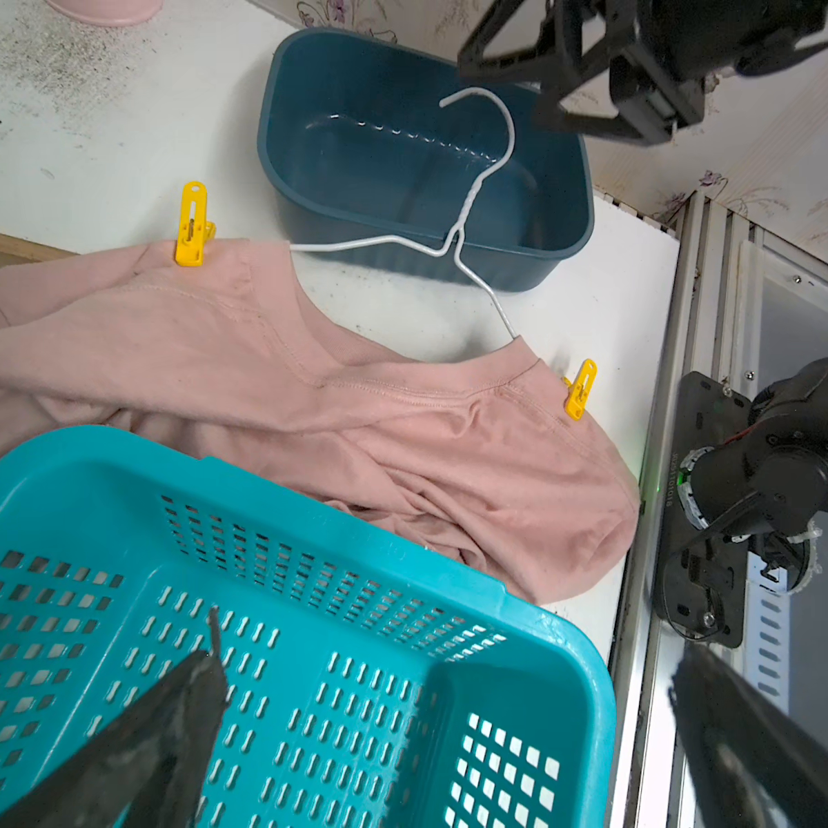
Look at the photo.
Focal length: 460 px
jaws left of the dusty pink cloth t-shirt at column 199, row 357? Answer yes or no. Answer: no
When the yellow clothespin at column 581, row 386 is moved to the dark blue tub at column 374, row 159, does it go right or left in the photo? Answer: left
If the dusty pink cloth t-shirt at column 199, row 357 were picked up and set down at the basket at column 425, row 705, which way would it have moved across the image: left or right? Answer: right
